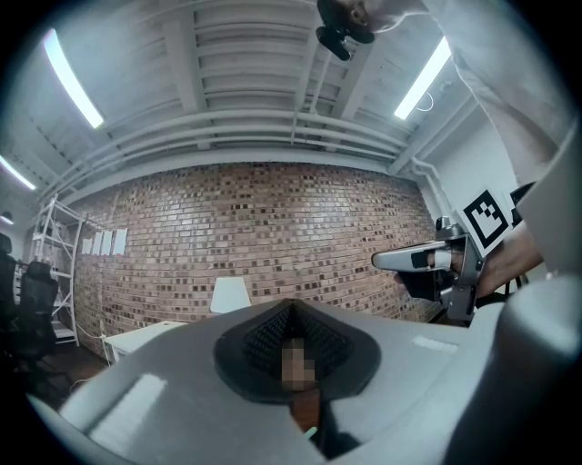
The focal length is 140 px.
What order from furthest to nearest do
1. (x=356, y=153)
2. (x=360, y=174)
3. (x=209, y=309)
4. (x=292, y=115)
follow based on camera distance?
1. (x=356, y=153)
2. (x=360, y=174)
3. (x=292, y=115)
4. (x=209, y=309)

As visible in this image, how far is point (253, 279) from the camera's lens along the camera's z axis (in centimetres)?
107.5

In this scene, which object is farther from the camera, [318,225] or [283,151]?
[283,151]

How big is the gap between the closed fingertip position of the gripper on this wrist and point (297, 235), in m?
1.162

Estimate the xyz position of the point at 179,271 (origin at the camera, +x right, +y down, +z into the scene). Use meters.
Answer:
(-0.968, 0.334, 0.976)

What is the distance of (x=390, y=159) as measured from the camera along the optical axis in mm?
1998

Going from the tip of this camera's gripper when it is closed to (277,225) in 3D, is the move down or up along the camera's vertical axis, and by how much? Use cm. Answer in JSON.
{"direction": "up", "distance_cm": 11.9}

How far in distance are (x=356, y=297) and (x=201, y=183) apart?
1.969m

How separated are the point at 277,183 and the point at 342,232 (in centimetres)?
85.7

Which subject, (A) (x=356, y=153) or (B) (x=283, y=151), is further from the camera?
(A) (x=356, y=153)

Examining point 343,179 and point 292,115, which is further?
point 343,179

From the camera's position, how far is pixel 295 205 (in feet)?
4.509

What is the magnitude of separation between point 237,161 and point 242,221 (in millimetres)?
800

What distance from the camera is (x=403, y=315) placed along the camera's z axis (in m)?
1.177

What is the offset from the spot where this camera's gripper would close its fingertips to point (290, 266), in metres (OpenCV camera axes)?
(-0.014, 0.240, 1.054)

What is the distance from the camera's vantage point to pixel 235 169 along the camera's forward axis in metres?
1.411

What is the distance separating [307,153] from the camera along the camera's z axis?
1.691 metres

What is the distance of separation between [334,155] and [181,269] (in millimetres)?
2280

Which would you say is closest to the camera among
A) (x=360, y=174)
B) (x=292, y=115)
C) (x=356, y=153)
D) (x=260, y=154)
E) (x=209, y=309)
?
(x=209, y=309)

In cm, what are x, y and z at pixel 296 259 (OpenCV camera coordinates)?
(5.1, 23.6, 119.5)

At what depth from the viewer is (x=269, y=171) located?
4.839 feet

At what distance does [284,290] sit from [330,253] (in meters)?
0.545

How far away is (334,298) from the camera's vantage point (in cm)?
113.5

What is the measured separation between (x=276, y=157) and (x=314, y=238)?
1.099m

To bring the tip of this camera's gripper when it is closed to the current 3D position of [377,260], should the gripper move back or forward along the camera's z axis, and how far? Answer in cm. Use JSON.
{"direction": "forward", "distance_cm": 7.0}

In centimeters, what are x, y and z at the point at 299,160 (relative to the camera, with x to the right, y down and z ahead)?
(10.7, -92.1, 161.7)

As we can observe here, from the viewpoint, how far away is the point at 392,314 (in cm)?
116.1
